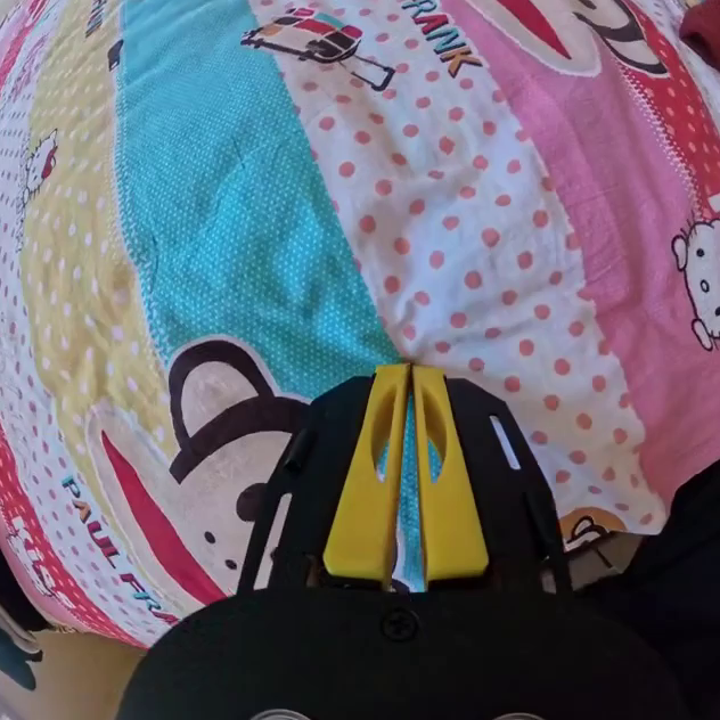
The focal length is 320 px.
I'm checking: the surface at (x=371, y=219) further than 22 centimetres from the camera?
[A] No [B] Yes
A
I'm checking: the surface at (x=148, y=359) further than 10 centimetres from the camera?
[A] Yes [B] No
A
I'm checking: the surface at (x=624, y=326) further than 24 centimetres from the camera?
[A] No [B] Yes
A
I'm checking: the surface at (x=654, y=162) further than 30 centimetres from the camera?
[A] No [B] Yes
A
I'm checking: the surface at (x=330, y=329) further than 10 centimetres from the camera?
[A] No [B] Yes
B
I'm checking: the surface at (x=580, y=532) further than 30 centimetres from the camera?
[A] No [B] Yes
A
